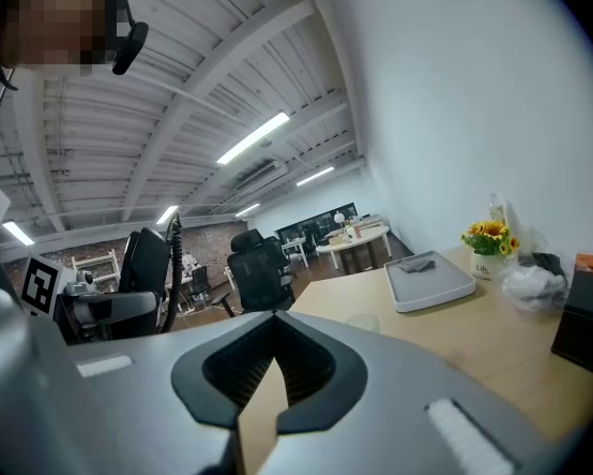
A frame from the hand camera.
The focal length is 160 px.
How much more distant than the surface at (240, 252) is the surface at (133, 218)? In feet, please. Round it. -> Approximately 5 feet.
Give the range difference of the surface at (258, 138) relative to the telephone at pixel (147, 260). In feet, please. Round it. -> Roughly 6 feet.
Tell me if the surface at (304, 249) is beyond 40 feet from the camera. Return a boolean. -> False
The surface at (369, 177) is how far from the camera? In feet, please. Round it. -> It's roughly 14 feet from the lens.
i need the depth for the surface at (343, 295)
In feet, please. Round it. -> Maybe 2 feet.
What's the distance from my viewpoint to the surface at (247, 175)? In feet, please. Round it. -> Roughly 13 feet.
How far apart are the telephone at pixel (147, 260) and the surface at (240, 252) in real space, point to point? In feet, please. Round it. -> It comes to 5 feet.
